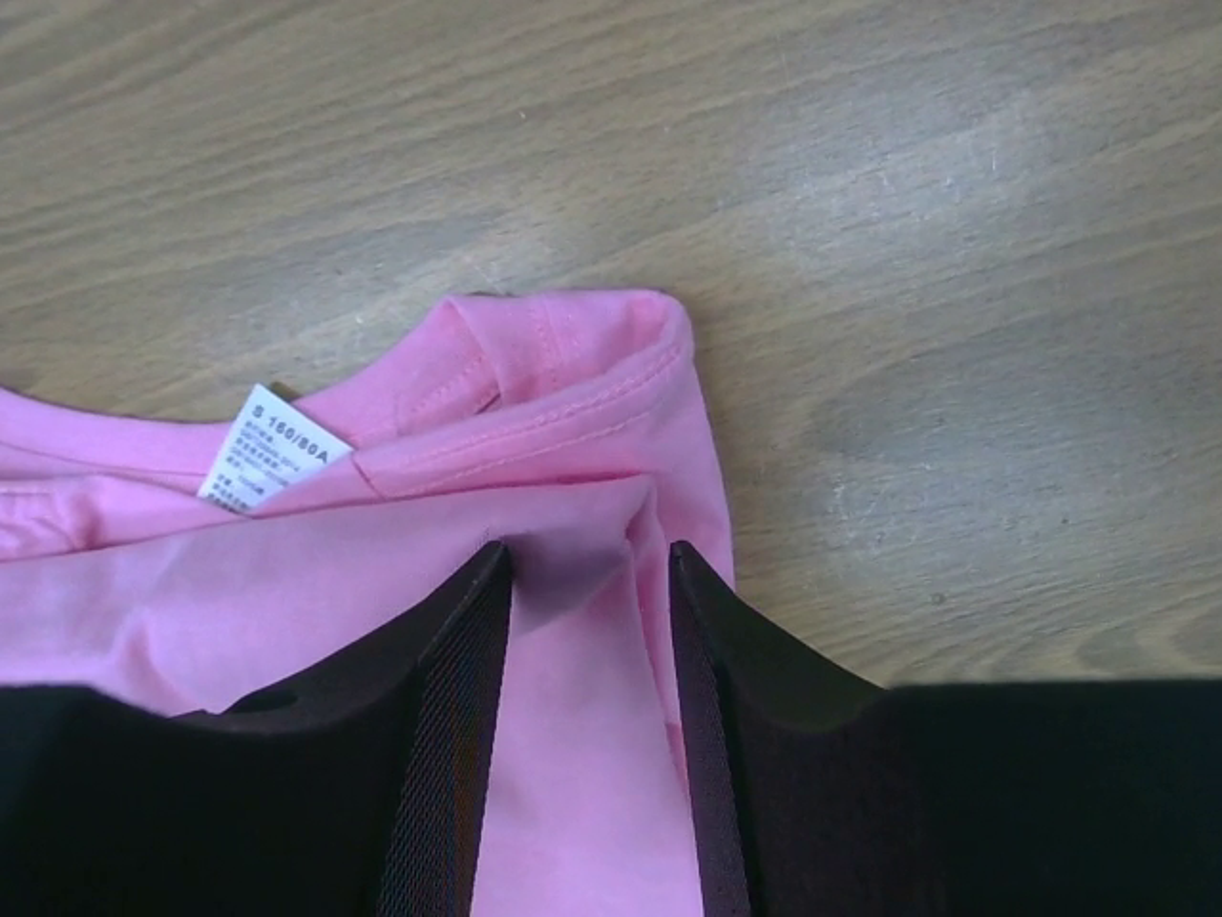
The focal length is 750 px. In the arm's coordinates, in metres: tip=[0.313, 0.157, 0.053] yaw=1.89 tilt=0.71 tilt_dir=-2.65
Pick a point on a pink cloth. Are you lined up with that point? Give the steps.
Pink cloth: pixel (531, 421)
Where the gripper would land if lowered straight down: (598, 540)
Offset right in the picture ≈ -0.014 m
Offset up in the picture ≈ 0.026 m
Picture right, in the arm's axes = (cos(yaw), sin(yaw)) = (cos(1.89), sin(1.89)) = (-0.314, 0.949)
Picture up, in the arm's axes = (-sin(yaw), cos(yaw)) = (-0.949, -0.314)
Move = offset right × picture right + offset up × picture up = -0.014 × (-0.314, 0.949) + 0.026 × (-0.949, -0.314) = (-0.020, -0.021) m
New position = tip + move = (0.313, 0.157) + (-0.020, -0.021) = (0.293, 0.136) m
Distance to move = √((-0.020)² + (-0.021)²) = 0.029 m
Lined up (within 0.02 m)? 0.029 ≥ 0.02, so no
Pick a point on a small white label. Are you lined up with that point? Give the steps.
Small white label: pixel (273, 447)
Where the gripper would land if lowered straight down: (598, 540)
Offset right in the picture ≈ -0.084 m
Offset up in the picture ≈ 0.017 m
Picture right, in the arm's axes = (cos(yaw), sin(yaw)) = (cos(1.89), sin(1.89)) = (-0.314, 0.949)
Picture up, in the arm's axes = (-sin(yaw), cos(yaw)) = (-0.949, -0.314)
Move = offset right × picture right + offset up × picture up = -0.084 × (-0.314, 0.949) + 0.017 × (-0.949, -0.314) = (0.010, -0.085) m
New position = tip + move = (0.313, 0.157) + (0.010, -0.085) = (0.323, 0.072) m
Distance to move = √(0.010² + (-0.085)²) = 0.086 m
Lined up (within 0.02 m)? 0.086 ≥ 0.02, so no
